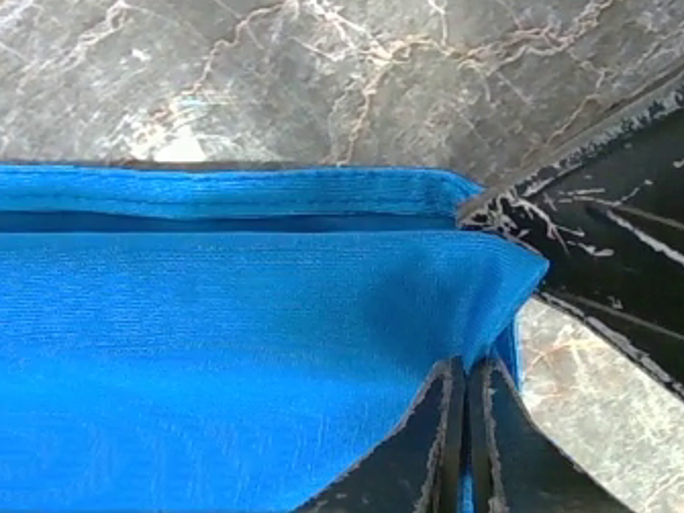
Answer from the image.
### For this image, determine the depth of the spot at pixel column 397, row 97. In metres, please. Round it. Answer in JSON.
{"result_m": 0.16}

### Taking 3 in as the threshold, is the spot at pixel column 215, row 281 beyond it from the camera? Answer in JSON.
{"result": true}

